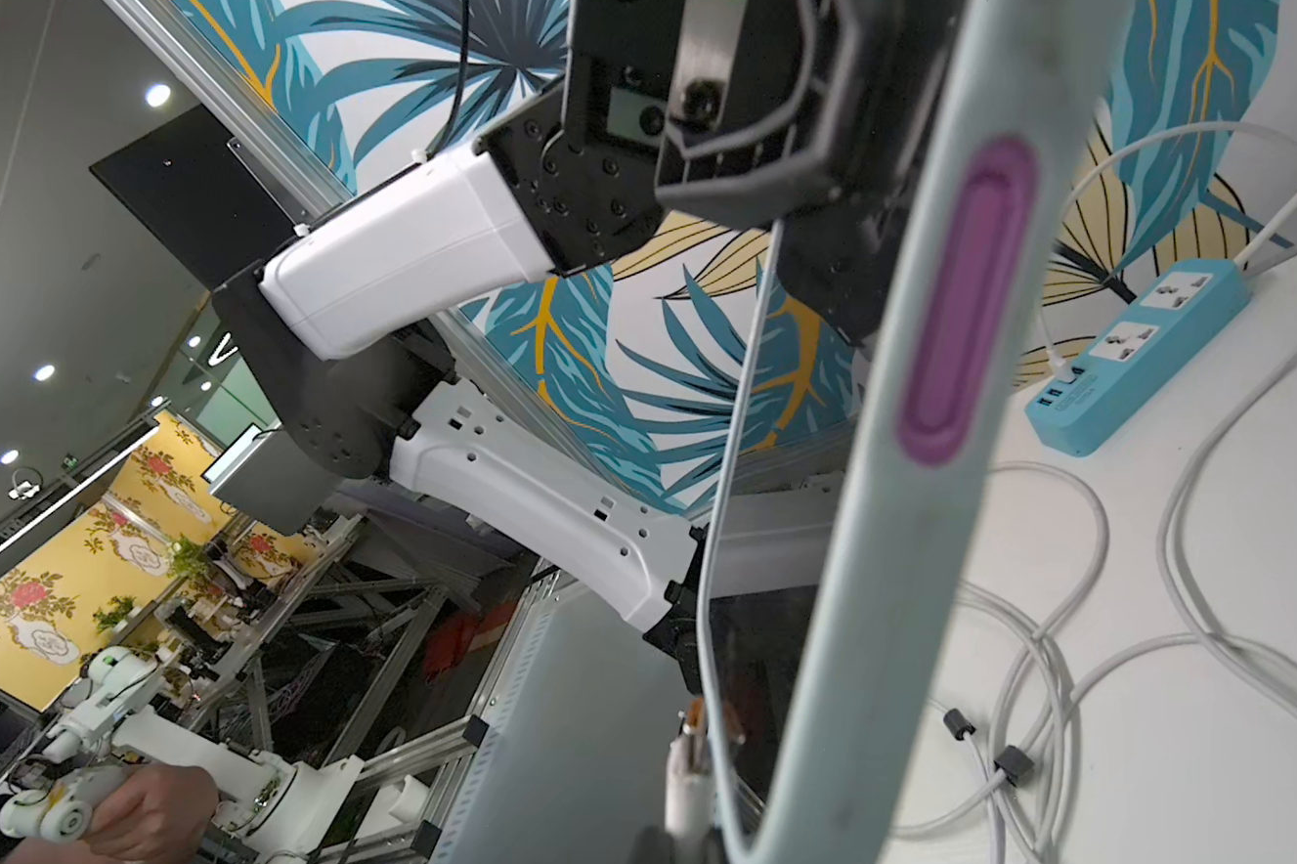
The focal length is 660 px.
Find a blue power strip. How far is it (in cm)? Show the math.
Pixel: (1172, 321)
Edge pixels: (1111, 325), (1166, 382)
Apparent size = √((1166 - 1111)² + (382 - 325)²) = 79 px
Actual size ≈ 5.4 cm
Depth = focal length · actual size / apparent size = 660 · 5.4 / 79 = 45.1 cm
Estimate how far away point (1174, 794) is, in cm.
31.0
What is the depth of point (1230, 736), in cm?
31.0
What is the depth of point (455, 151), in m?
0.285
